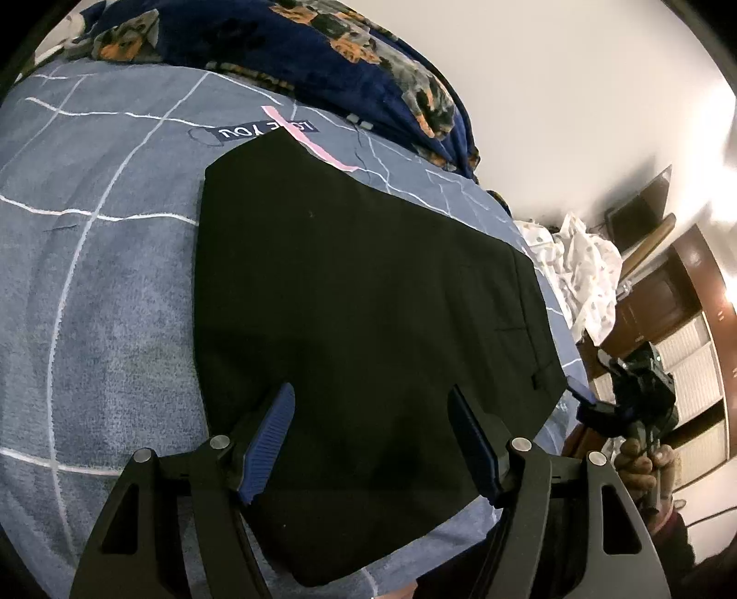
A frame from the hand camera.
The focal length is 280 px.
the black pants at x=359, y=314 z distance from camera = 14 cm
